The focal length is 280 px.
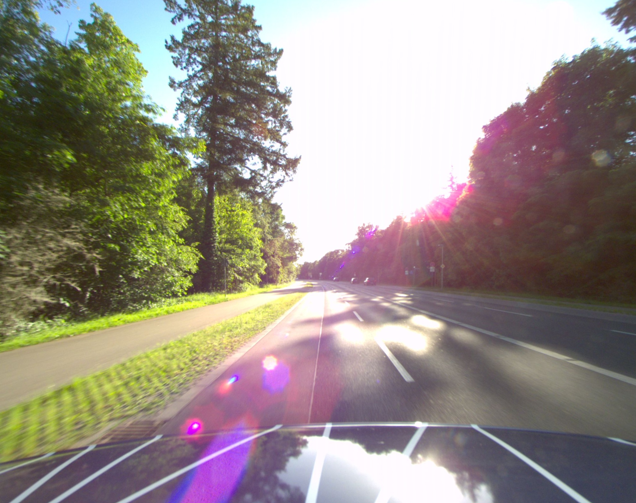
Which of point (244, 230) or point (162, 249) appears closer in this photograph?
point (162, 249)

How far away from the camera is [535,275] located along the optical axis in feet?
67.1

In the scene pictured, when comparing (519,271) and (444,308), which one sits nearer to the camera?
(444,308)

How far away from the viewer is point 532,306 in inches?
521

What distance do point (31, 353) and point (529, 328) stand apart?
509 inches

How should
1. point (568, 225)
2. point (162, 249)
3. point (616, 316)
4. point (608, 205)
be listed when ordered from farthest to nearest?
point (568, 225), point (608, 205), point (162, 249), point (616, 316)

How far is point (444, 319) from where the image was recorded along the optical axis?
33.7 feet

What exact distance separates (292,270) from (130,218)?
2546 inches

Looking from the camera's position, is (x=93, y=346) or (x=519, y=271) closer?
(x=93, y=346)

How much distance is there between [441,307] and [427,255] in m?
36.4

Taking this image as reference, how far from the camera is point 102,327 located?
942cm

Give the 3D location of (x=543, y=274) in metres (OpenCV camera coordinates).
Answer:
(16.69, 1.72, 20.16)

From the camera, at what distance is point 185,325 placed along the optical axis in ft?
33.3

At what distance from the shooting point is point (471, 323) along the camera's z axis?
30.5ft

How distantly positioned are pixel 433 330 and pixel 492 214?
20.7 metres

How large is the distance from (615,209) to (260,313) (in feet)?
70.5

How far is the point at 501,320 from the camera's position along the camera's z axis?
9.52 meters

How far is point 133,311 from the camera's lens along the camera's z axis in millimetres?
12835

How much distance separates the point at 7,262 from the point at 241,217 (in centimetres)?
2685

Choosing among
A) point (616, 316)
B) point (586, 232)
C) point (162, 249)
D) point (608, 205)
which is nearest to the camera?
point (616, 316)

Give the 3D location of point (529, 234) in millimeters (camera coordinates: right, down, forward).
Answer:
(15640, -1220, 20499)

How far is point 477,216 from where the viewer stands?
78.9 feet

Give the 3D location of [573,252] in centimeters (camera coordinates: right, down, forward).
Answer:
(1707, 11, 1824)
